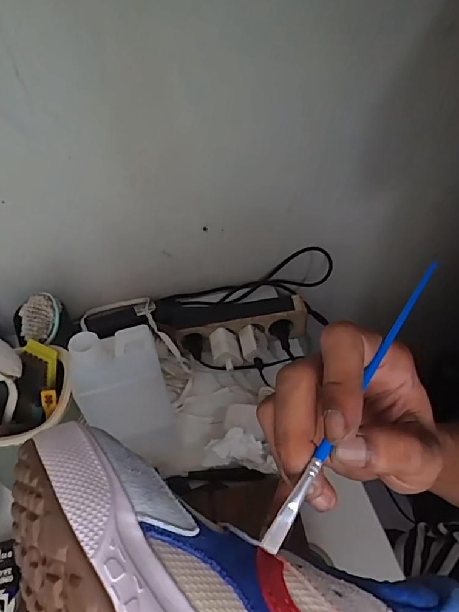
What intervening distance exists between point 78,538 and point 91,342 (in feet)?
0.984

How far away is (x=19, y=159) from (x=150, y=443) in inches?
15.37

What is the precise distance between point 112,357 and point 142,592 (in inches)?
12.32

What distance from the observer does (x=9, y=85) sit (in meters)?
0.485

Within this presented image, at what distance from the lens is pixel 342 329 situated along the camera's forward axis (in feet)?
0.644

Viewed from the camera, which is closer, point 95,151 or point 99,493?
point 99,493

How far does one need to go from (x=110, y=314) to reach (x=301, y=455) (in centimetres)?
53.9

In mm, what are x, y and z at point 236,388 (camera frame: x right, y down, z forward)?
(10, 118, 612)

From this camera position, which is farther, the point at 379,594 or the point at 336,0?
the point at 336,0

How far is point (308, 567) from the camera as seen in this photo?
173 mm

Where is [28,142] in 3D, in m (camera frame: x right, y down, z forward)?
(-0.246, -0.200, 0.536)

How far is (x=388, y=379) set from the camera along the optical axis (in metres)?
0.218

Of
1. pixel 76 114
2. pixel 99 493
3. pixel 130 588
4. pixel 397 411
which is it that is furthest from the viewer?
pixel 76 114

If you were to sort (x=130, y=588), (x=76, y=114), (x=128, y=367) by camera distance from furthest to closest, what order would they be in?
(x=76, y=114), (x=128, y=367), (x=130, y=588)

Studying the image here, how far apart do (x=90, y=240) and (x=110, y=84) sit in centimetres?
23.1

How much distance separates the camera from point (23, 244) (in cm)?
64.1

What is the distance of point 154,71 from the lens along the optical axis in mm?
506

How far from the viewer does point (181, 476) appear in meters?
0.519

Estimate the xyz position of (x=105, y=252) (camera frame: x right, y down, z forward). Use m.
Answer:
(-0.193, -0.083, 0.678)

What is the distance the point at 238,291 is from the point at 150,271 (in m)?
0.154

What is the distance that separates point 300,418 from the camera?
19.2 centimetres

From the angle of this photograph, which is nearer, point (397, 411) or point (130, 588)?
point (130, 588)

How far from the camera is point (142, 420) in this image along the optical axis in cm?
46.6
